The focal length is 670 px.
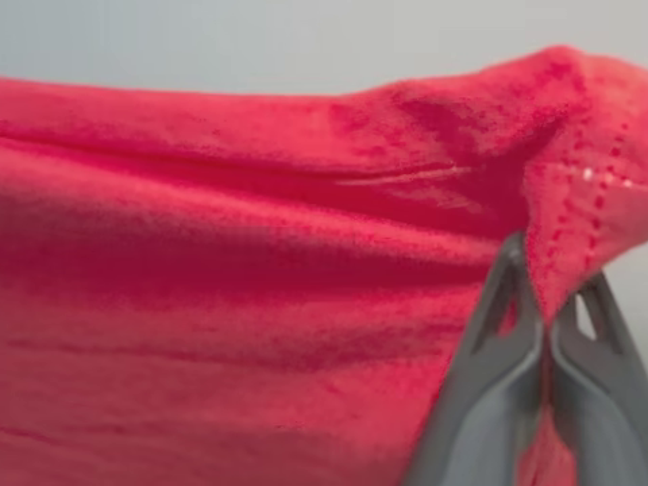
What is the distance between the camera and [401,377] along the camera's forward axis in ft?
0.404

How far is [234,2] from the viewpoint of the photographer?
2.282ft

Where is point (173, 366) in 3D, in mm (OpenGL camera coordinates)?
(-27, -23, -142)

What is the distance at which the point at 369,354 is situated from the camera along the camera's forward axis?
0.411 feet

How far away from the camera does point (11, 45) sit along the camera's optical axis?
2.997 ft

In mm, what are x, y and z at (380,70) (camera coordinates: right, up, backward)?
(52, 166, -647)

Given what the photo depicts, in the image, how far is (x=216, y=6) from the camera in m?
0.709

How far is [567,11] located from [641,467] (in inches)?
20.75

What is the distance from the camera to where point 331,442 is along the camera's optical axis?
0.427 ft

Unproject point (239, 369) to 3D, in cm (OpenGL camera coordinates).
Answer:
(-1.5, -2.4, -13.7)

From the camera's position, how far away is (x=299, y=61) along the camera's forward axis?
2.278 feet

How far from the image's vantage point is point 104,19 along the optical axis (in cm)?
80.3

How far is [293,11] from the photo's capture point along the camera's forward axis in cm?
66.3
